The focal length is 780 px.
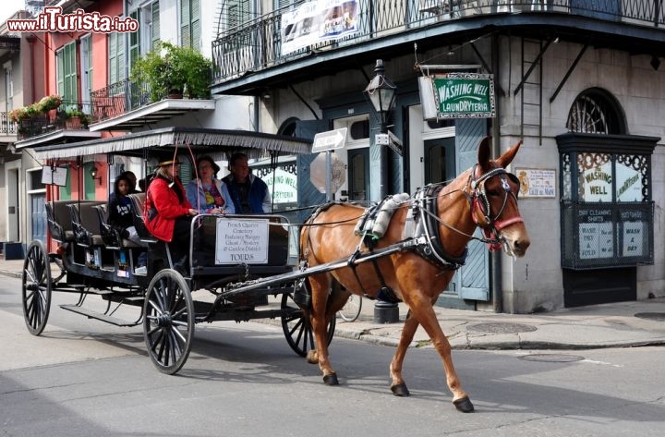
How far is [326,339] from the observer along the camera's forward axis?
7.35 m

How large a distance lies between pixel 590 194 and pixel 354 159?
4588mm

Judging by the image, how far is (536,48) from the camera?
40.1 feet

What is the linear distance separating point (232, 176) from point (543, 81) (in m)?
5.83

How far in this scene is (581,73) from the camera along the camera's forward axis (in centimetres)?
1295

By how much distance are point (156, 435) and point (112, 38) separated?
20437 millimetres

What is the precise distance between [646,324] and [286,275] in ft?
20.1

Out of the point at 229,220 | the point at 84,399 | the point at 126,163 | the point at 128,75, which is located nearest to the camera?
the point at 84,399

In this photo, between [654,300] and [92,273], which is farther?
[654,300]

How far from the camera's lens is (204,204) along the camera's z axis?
342 inches

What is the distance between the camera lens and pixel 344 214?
7438 millimetres

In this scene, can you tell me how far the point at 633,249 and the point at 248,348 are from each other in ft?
23.9

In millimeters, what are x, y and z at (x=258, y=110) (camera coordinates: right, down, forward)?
(-1652, -2401, 17266)

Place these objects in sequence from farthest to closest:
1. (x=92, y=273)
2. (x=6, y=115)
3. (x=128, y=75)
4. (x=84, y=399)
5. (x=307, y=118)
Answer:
(x=6, y=115) > (x=128, y=75) > (x=307, y=118) > (x=92, y=273) > (x=84, y=399)

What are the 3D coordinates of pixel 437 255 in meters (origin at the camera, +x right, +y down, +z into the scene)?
(0.82, 0.29, 6.09)

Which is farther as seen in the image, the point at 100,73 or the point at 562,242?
the point at 100,73

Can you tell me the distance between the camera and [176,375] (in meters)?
7.41

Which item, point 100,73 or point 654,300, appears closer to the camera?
point 654,300

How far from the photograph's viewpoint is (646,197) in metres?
13.5

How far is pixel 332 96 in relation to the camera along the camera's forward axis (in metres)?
15.2

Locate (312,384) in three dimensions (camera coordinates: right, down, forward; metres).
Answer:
(-0.18, 1.51, 7.07)

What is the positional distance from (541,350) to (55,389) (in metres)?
5.68

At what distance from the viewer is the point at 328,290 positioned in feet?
24.3
